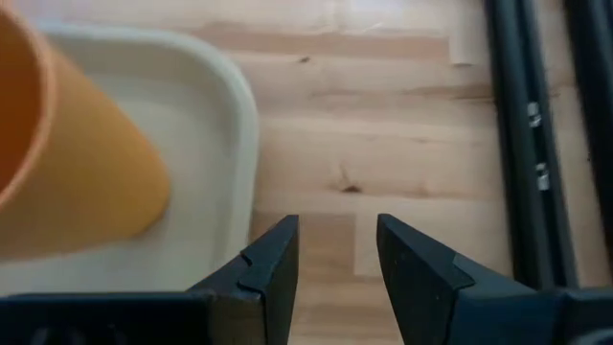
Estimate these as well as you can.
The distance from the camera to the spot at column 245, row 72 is 19.6 cm.
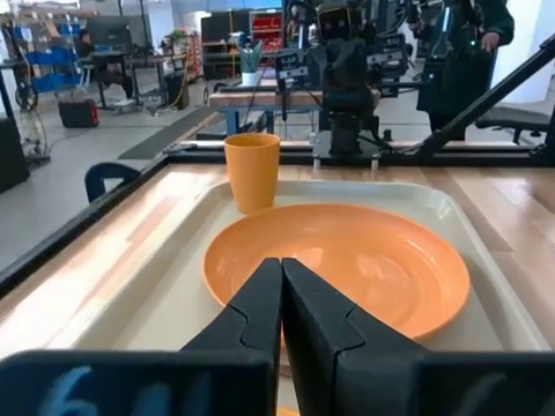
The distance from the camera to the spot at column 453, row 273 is 35.5 cm.
